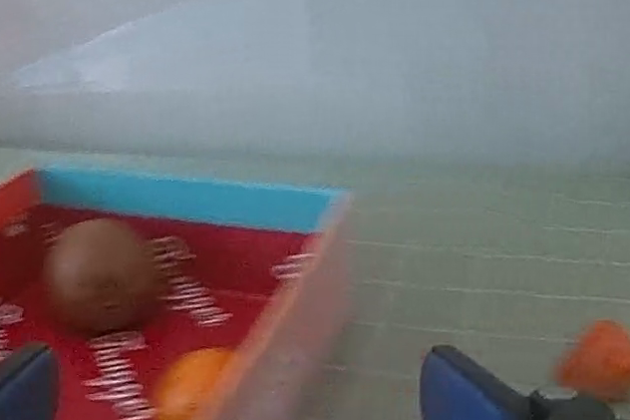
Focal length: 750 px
1. Starting from the middle of the photo, should the arm slide right or left to avoid the kiwi?
right
2. Would a gripper entering from the left border of the photo reach the kiwi sooner than one entering from the right border?
yes
